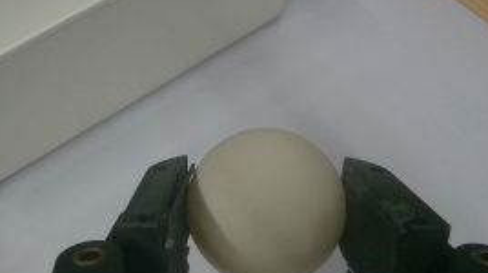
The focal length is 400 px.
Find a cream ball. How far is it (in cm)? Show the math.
Location: (268, 190)
Opposite edges: (190, 207), (345, 207)
Size in pixels = 345 − 190 = 155 px
Physical size ≈ 3.7 cm
Depth = focal length × physical size / size in pixels = 400 × 3.7 / 155 = 9.5 cm
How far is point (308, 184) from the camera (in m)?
0.091
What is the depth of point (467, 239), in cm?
23.0
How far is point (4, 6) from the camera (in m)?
0.258
